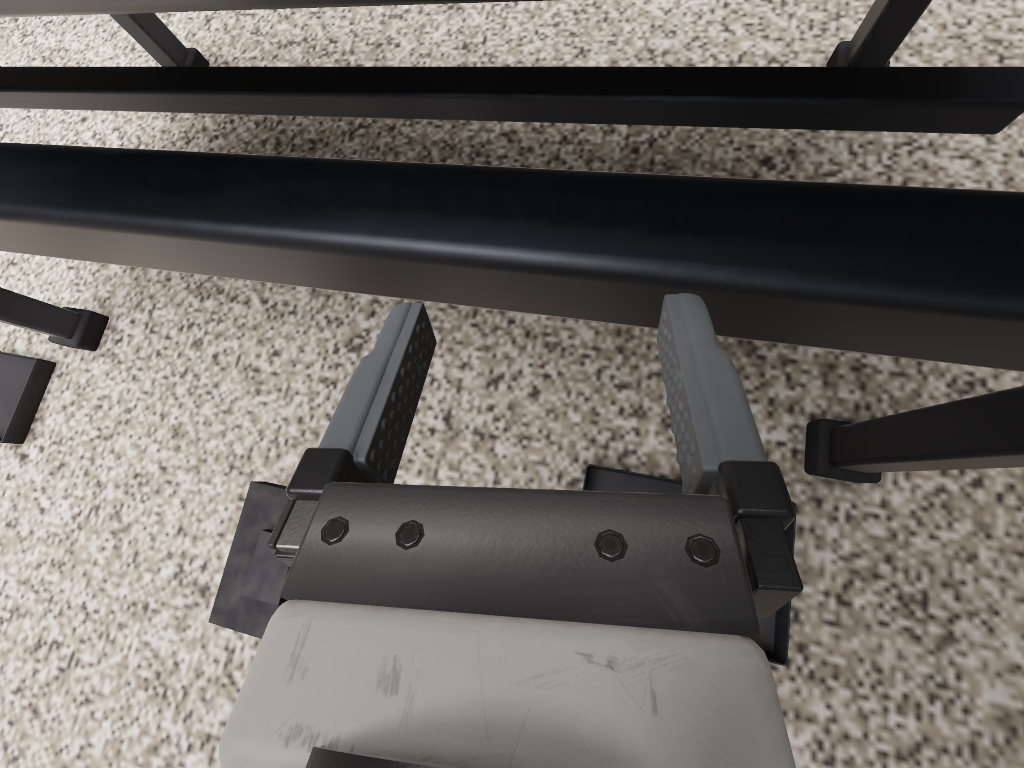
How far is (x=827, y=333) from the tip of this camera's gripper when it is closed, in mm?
138

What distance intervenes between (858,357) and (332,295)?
1133 millimetres

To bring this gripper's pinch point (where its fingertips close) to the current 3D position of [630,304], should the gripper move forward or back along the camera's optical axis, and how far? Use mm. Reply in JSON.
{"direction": "forward", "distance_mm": 63}

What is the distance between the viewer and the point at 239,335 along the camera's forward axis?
1.05m

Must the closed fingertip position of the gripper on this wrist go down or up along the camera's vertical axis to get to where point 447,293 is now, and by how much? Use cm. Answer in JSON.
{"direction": "up", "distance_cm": 2.7}

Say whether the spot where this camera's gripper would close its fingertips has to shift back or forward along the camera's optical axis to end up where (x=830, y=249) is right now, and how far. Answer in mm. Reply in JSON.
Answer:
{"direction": "forward", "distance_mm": 27}

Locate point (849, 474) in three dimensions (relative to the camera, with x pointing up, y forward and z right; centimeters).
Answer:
(-15.5, 72.8, 57.7)

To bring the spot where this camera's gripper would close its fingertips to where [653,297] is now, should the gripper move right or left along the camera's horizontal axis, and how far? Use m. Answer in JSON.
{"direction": "right", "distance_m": 0.051}

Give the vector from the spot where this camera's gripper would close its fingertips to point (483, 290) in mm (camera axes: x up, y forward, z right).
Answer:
(26, 79, -23)

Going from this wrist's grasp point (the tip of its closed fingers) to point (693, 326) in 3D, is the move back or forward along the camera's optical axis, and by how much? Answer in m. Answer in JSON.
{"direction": "back", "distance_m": 0.023}

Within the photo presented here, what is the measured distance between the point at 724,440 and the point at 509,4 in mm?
1490

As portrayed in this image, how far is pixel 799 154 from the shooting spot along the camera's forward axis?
3.027ft

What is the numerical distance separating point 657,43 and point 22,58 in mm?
2087

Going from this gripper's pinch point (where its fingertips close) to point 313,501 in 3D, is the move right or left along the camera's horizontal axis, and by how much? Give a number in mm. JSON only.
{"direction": "left", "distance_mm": 48}

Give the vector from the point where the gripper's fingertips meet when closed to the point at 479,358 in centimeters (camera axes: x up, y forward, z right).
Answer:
(3.7, 80.9, -8.0)

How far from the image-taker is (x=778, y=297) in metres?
0.16

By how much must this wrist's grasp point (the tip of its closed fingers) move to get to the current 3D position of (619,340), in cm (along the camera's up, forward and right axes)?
(7.2, 76.7, 21.7)

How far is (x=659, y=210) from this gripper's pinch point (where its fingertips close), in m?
0.08

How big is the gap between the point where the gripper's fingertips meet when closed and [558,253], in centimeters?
5.7

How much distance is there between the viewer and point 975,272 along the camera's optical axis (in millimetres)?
146
